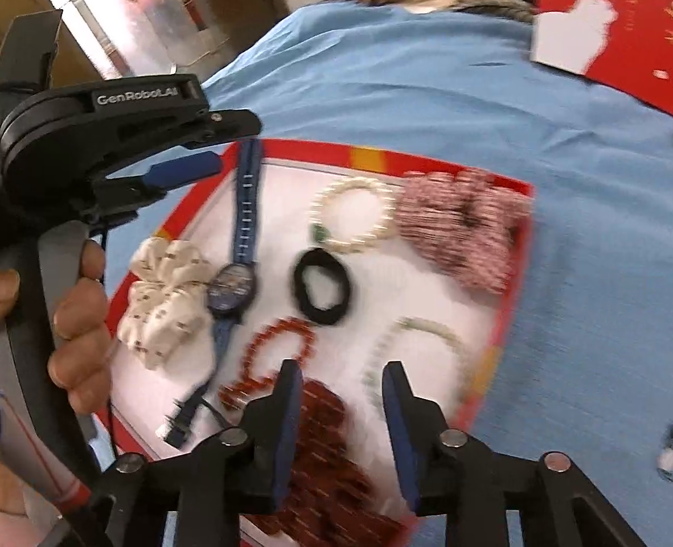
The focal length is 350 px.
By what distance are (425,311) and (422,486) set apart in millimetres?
133

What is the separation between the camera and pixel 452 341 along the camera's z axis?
177 mm

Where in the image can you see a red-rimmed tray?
(514, 296)

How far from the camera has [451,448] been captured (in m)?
0.071

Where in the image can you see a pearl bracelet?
(352, 219)

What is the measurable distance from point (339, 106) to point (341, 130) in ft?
0.168

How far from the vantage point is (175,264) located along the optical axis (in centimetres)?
22.7

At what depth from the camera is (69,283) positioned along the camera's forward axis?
0.346 feet

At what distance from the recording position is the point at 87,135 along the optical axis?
0.292 feet

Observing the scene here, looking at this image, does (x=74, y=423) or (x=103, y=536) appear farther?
(x=74, y=423)

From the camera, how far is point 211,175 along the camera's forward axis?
0.209 metres

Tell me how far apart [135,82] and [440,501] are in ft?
0.505

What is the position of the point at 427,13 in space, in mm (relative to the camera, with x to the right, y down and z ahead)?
(136, -393, 410)

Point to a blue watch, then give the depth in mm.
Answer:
(232, 286), 224 mm

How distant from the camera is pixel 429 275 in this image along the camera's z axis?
0.667 feet

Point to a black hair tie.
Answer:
(323, 286)

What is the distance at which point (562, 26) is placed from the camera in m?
0.260

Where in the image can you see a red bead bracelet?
(269,358)

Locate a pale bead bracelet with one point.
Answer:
(419, 348)

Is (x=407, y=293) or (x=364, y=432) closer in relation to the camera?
(x=364, y=432)

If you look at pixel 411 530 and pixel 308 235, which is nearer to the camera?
pixel 411 530

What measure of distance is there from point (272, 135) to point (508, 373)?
0.311 m

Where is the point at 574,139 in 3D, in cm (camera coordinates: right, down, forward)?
(20.6, -11.7, 23.7)
